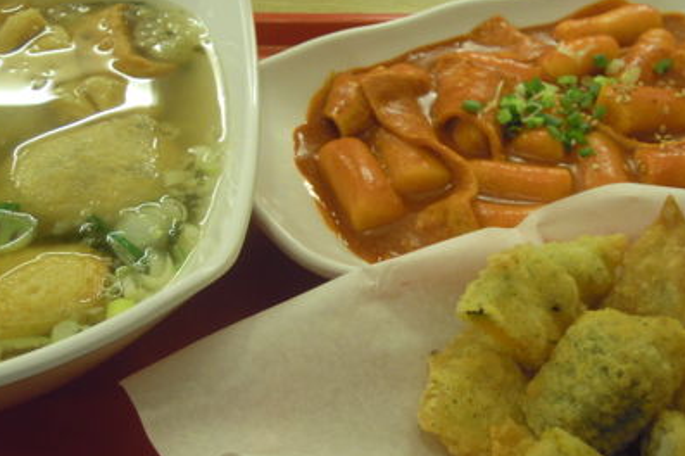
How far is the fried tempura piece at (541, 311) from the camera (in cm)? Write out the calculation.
Edges: (622, 236), (509, 355)
Real size ≈ 5.1 cm
Apparent size = √((622 - 509)² + (355 - 236)²) = 164 px
Focal length ≈ 910 px
Distance = focal length × real size / apparent size = 910 × 5.1 / 164 = 28.3 cm
